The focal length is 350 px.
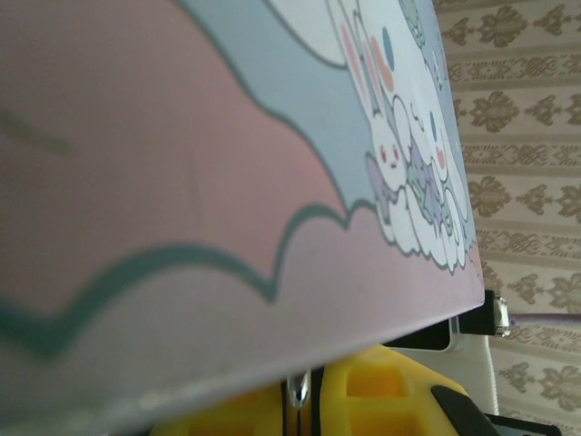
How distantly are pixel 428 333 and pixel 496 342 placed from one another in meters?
0.49

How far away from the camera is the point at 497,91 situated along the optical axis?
1.907 feet

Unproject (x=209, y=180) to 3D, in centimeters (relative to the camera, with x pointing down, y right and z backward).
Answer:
(-0.5, -1.1, -4.5)

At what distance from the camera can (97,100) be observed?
0.04 m

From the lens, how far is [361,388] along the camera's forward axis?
0.07m

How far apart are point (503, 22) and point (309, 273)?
0.71 m

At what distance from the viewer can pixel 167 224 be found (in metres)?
0.04

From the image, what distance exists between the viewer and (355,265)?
0.220 feet

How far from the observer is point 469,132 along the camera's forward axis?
1.956 ft

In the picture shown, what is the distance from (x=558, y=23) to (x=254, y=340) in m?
0.73

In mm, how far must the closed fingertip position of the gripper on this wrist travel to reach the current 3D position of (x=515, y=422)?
126

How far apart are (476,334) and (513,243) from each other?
46.7cm

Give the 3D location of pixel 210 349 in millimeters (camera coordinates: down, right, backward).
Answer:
(15, -10, -42)

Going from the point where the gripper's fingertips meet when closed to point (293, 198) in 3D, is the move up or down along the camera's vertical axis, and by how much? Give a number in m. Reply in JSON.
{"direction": "up", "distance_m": 0.038}

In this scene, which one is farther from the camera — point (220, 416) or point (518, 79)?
point (518, 79)

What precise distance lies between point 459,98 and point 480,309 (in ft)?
1.73

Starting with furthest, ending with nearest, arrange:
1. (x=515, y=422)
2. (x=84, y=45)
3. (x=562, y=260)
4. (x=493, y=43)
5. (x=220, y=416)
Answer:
(x=493, y=43)
(x=562, y=260)
(x=515, y=422)
(x=220, y=416)
(x=84, y=45)

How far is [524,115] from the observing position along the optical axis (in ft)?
1.85

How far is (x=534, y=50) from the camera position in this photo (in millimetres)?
562

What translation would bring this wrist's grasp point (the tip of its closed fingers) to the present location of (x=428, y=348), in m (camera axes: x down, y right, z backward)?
(0.032, 0.067, -0.085)

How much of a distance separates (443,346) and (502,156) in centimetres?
50.8

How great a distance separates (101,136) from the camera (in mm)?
36

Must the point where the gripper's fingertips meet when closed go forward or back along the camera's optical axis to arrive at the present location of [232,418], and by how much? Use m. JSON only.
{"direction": "back", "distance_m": 0.035}

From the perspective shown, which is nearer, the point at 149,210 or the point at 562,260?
the point at 149,210

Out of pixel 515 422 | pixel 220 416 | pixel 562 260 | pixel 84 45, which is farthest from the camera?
pixel 562 260

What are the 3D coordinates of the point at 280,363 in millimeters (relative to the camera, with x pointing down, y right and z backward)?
(20, -2, -50)

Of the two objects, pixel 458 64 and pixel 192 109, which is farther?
pixel 458 64
